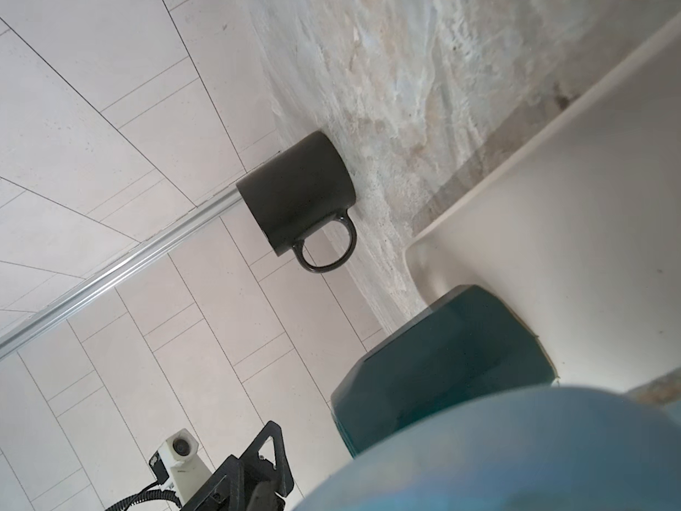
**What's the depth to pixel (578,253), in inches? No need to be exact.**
Around 6 in

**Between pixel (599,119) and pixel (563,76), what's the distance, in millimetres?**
Around 17 mm

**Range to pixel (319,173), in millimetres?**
Around 358 mm

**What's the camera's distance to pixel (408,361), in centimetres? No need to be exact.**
Around 21 cm

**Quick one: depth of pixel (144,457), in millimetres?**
Around 695 mm

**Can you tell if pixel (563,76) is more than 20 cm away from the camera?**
No

